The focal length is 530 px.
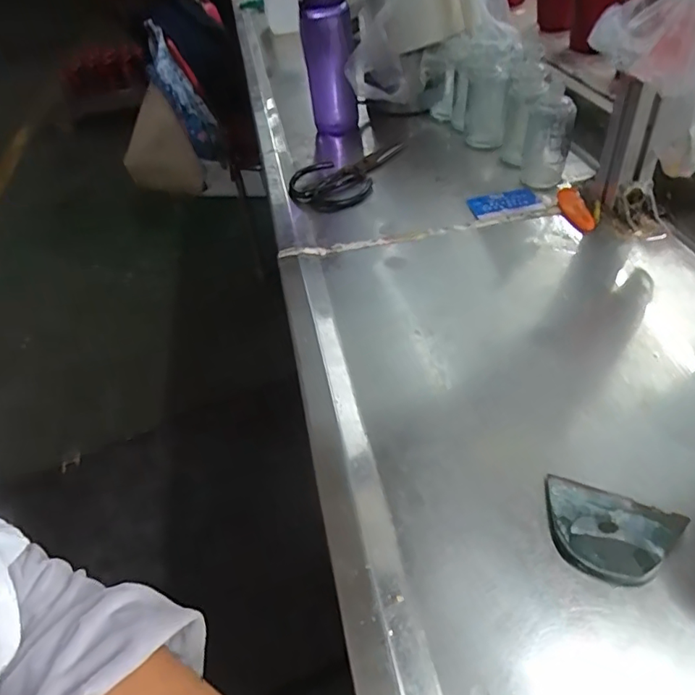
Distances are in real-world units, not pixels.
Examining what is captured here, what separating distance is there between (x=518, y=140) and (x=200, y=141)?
0.894 meters

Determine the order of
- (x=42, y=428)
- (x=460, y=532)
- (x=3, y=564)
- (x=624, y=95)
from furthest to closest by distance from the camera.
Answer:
1. (x=42, y=428)
2. (x=624, y=95)
3. (x=460, y=532)
4. (x=3, y=564)

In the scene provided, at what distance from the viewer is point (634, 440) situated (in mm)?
603

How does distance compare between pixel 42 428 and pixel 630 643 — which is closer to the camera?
pixel 630 643

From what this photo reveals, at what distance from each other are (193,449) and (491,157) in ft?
2.731

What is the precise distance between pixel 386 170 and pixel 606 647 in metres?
0.603

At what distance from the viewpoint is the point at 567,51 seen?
94.8 centimetres

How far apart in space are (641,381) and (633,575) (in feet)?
1.134

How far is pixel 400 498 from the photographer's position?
1.200ft

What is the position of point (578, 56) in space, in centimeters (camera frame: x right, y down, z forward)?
(40.6, -51.0, 93.0)

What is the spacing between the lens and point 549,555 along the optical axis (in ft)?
1.082

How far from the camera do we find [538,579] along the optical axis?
0.321 metres

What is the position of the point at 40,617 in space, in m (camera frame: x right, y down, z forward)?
(-0.156, 0.138, 0.270)

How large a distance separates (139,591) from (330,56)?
77.7 centimetres

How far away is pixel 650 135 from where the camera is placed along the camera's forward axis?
555 mm

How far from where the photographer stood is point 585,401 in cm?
61.9

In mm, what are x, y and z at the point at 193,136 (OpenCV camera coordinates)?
(-387, -531, 1333)

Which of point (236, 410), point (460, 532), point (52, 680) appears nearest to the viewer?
point (52, 680)

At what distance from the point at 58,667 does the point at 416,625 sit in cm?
18.6

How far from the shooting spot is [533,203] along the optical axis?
2.150 ft

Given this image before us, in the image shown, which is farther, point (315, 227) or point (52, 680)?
point (315, 227)

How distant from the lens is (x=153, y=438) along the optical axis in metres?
1.174
